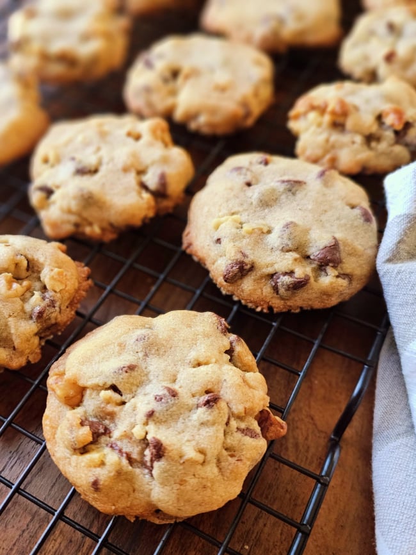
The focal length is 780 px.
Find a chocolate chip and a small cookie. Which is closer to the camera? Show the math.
Chocolate chip: at (287, 282), depth: about 24.4 cm
Small cookie: at (158, 414), depth: about 22.0 cm
Depths: 22.0 < 24.4
Closer to the camera: small cookie
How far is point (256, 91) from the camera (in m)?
0.31
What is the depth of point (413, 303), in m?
0.24
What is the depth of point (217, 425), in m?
0.22
